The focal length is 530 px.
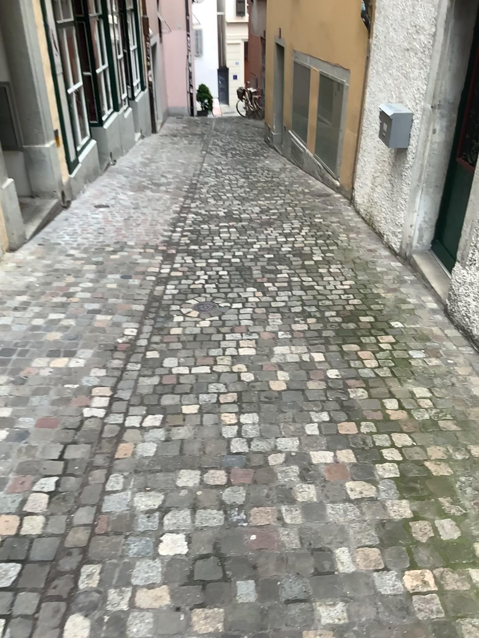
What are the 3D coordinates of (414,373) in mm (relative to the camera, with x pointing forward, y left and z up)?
(2941, -968, -341)

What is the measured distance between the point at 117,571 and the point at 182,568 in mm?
220

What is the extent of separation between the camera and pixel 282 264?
179 inches

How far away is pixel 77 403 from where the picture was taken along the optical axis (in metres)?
2.68

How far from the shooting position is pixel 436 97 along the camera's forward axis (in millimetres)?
3893

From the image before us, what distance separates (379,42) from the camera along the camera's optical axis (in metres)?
4.62

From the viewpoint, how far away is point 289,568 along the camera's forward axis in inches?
70.9

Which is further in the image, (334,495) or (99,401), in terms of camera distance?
(99,401)

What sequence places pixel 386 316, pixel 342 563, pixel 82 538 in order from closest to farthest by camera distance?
pixel 342 563
pixel 82 538
pixel 386 316

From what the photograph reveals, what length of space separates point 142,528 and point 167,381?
3.35 feet

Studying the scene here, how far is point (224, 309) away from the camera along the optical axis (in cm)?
376

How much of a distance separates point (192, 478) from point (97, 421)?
0.62m

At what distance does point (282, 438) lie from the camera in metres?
2.44

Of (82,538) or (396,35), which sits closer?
(82,538)

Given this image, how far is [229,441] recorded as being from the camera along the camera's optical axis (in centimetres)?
244

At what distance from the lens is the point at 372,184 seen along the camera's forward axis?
4957mm

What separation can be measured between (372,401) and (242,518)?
3.29 ft

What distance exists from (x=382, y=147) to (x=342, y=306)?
176cm

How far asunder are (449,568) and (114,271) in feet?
10.8

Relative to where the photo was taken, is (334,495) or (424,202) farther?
(424,202)

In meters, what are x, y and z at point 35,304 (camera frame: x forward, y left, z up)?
(3.75, 1.43, 0.06)

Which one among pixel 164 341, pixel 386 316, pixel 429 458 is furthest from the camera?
pixel 386 316

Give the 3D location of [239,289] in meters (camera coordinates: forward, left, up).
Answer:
(4.09, -0.01, 0.18)
